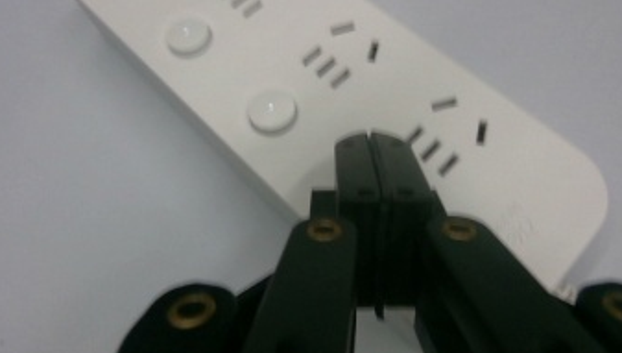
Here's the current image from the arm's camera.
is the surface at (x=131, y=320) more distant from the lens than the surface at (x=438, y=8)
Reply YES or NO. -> NO
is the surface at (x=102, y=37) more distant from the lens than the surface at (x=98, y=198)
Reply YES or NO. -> YES
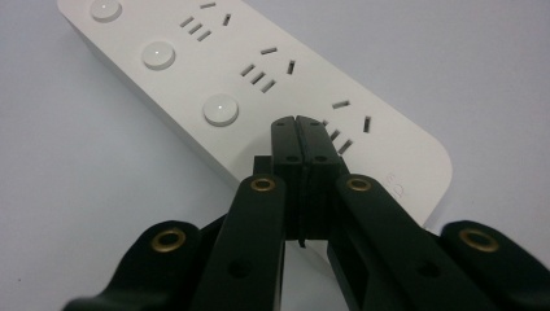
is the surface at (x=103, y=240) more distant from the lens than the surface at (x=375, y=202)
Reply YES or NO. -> YES
